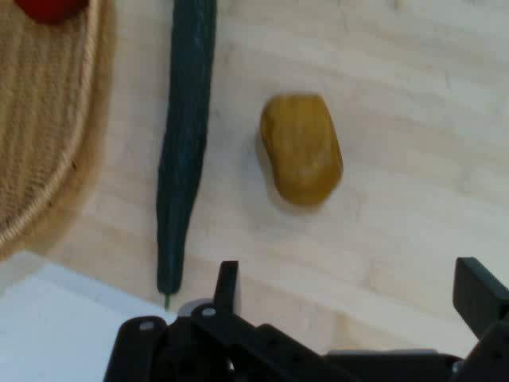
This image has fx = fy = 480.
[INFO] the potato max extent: 90 mm
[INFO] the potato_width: 53 mm
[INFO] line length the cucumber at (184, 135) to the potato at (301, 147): 95 mm
